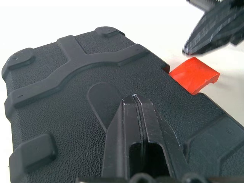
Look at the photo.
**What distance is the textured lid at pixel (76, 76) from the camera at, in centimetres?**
11.4 cm.

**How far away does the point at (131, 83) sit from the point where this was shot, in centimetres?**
11.2 cm.

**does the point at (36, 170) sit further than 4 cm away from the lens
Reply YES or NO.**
YES.

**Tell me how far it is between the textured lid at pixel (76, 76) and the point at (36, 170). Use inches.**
2.5 in.

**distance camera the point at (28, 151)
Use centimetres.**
7.9 cm.

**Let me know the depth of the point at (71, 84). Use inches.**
4.3 in.

